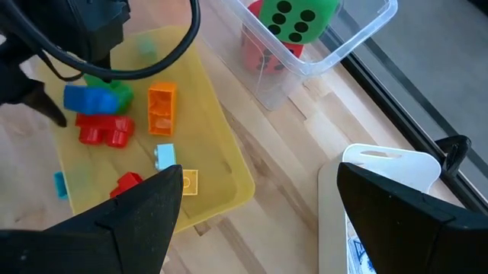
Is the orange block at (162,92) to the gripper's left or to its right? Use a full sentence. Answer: The side of the gripper that the orange block at (162,92) is on is the left.
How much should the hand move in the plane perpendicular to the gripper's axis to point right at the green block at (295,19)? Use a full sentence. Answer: The planar move that aligns the end effector with the green block at (295,19) is 0.052 m to the right and 0.081 m up.
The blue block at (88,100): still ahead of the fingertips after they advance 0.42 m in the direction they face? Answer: Nope
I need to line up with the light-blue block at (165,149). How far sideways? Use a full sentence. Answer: Centering the tool tip on the light-blue block at (165,149) calls for a sideways translation of 0.107 m to the left.
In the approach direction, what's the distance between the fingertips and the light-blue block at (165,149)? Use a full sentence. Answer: In the gripper's forward direction, the gap from the tips to the light-blue block at (165,149) measures 0.189 m.
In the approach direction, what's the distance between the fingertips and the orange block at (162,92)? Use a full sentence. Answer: In the pointing direction, the distance still to close between the jaws and the orange block at (162,92) is 0.221 m.
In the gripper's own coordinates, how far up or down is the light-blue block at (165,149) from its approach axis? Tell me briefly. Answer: It's 0.070 m down.
